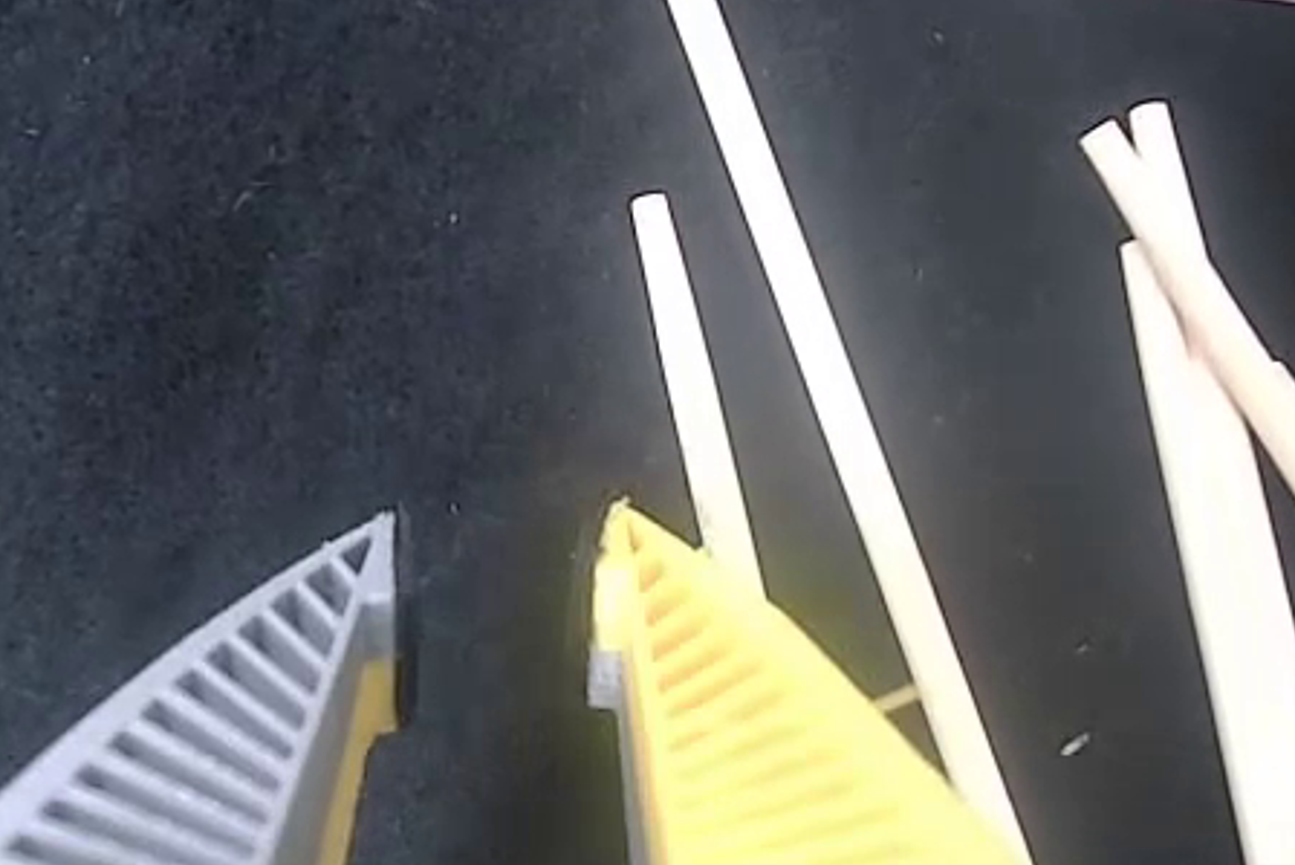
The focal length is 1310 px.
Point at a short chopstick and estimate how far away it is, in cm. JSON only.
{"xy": [689, 371], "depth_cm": 15.9}
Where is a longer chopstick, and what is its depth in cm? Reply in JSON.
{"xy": [779, 270], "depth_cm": 16.2}
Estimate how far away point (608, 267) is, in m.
0.16
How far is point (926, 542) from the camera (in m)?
0.15
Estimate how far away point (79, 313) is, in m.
0.16
